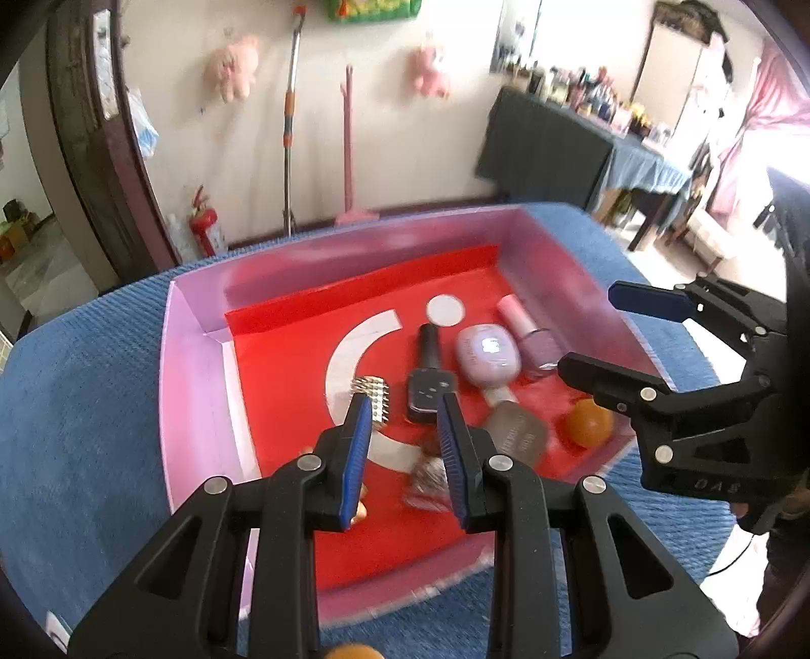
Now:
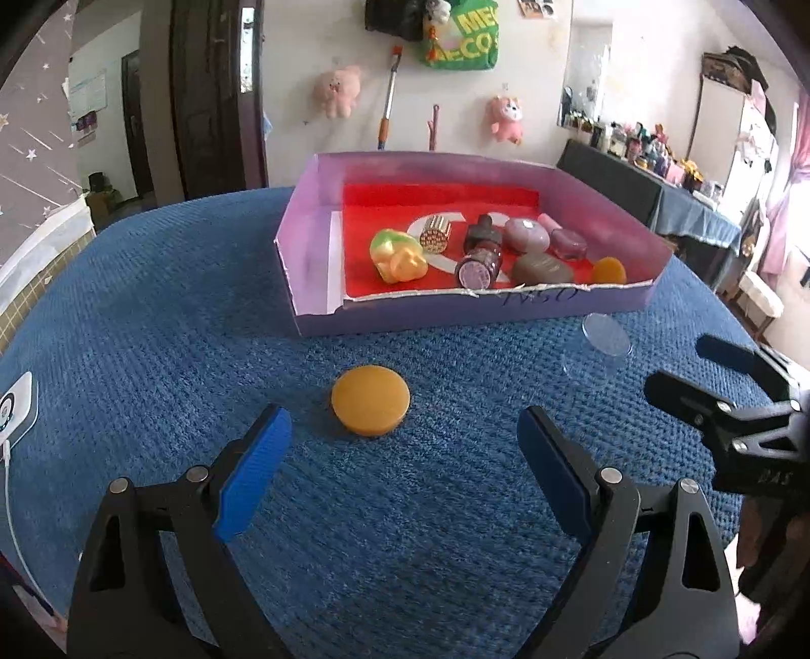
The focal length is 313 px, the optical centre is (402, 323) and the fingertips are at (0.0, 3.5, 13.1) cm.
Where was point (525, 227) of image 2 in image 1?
[487, 355]
